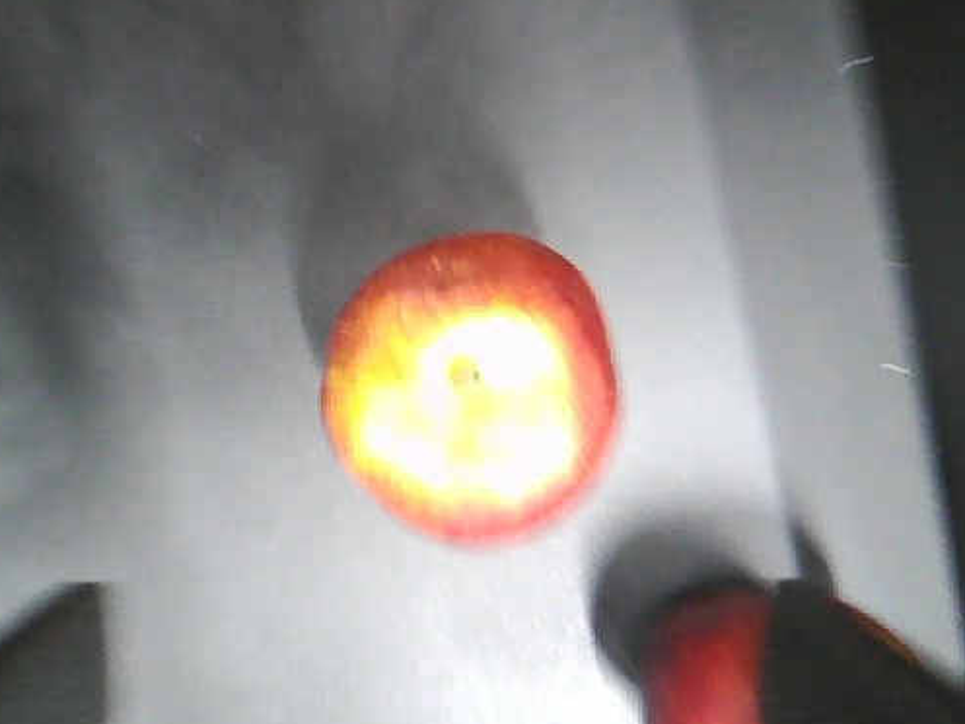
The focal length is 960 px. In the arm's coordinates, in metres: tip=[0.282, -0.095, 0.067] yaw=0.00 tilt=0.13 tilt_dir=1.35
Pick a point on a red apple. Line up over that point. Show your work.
Red apple: at (469, 386)
Spot straight below the gripper: (435, 463)
Error right in the image: about 0.007 m
Error up in the image: about 0.017 m
Image right, in the arm's axes = (cos(yaw), sin(yaw)) = (cos(0.00), sin(0.00)) = (1.000, 0.000)
Image up, in the arm's axes = (-sin(yaw), cos(yaw)) = (0.000, 1.000)
Move = error right * image right + error up * image up = 0.007 * (1.000, 0.000) + 0.017 * (0.000, 1.000) = (0.007, 0.017) m
Target = tip + move = (0.282, -0.095) + (0.007, 0.017) = (0.289, -0.078) m
Length of the move = sqrt(0.007^2 + 0.017^2) = 0.018 m
Lined up before the move (within 0.02 m)? 0.018 < 0.02, so yes
